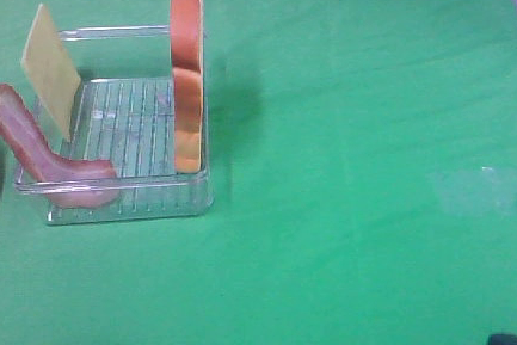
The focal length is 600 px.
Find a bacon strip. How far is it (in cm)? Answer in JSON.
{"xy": [179, 35], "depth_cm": 39.3}
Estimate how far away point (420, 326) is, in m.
0.399
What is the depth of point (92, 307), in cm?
40.2
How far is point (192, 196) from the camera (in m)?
0.458
